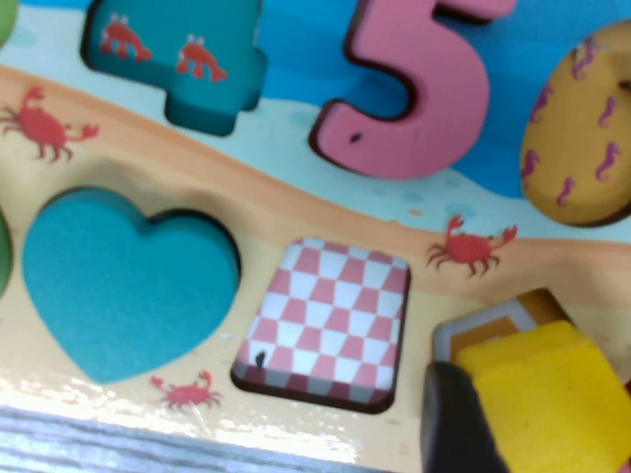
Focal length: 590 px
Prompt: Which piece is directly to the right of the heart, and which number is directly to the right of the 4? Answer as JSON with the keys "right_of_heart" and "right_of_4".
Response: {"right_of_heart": "pink and white checkered piece", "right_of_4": "pink number 5"}

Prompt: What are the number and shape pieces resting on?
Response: A beach-themed puzzle board

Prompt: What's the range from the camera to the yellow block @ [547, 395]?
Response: 9.2 centimetres.

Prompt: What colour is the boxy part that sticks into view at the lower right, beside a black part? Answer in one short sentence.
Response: It is bright yellow.

